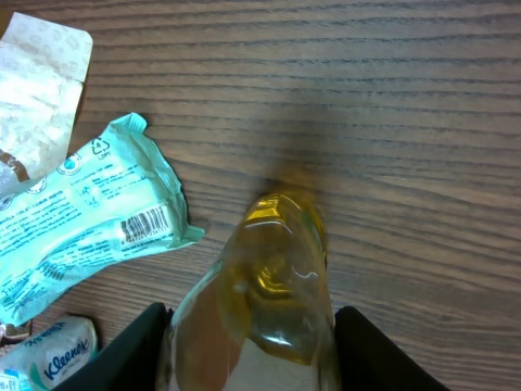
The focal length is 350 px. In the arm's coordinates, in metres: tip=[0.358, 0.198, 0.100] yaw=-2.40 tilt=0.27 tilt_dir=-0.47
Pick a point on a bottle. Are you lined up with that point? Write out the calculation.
Bottle: pixel (248, 341)
Spot straight below the gripper: (262, 323)
Error right in the picture ≈ -0.002 m
Error up in the picture ≈ 0.003 m
Picture right, in the arm's axes = (cos(yaw), sin(yaw)) = (cos(-2.40), sin(-2.40)) = (-0.737, -0.675)
Picture up, in the arm's axes = (-sin(yaw), cos(yaw)) = (0.675, -0.737)
Move = error right × picture right + error up × picture up = -0.002 × (-0.737, -0.675) + 0.003 × (0.675, -0.737) = (0.003, -0.001) m
New position = tip + move = (0.358, 0.198) + (0.003, -0.001) = (0.361, 0.197) m
Length of the move = √(0.003² + (-0.001)²) = 0.003 m
Lined up (within 0.02 m)? 0.003 < 0.02, so yes
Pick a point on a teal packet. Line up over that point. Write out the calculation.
Teal packet: pixel (96, 216)
Spot straight below the gripper: (262, 323)
Error right in the picture ≈ -0.097 m
Error up in the picture ≈ 0.006 m
Picture right, in the arm's axes = (cos(yaw), sin(yaw)) = (cos(-2.40), sin(-2.40)) = (-0.737, -0.675)
Picture up, in the arm's axes = (-sin(yaw), cos(yaw)) = (0.675, -0.737)
Move = error right × picture right + error up × picture up = -0.097 × (-0.737, -0.675) + 0.006 × (0.675, -0.737) = (0.076, 0.061) m
New position = tip + move = (0.358, 0.198) + (0.076, 0.061) = (0.434, 0.259) m
Length of the move = √(0.076² + 0.061²) = 0.097 m
Lined up before the move (within 0.02 m)? 0.097 ≥ 0.02, so no
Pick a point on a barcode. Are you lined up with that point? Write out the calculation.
Barcode: pixel (147, 224)
Spot straight below the gripper: (262, 323)
Error right in the picture ≈ -0.070 m
Error up in the picture ≈ 0.002 m
Picture right, in the arm's axes = (cos(yaw), sin(yaw)) = (cos(-2.40), sin(-2.40)) = (-0.737, -0.675)
Picture up, in the arm's axes = (-sin(yaw), cos(yaw)) = (0.675, -0.737)
Move = error right × picture right + error up × picture up = -0.070 × (-0.737, -0.675) + 0.002 × (0.675, -0.737) = (0.053, 0.046) m
New position = tip + move = (0.358, 0.198) + (0.053, 0.046) = (0.411, 0.244) m
Length of the move = √(0.053² + 0.046²) = 0.070 m
Lined up (within 0.02 m)? 0.070 ≥ 0.02, so no
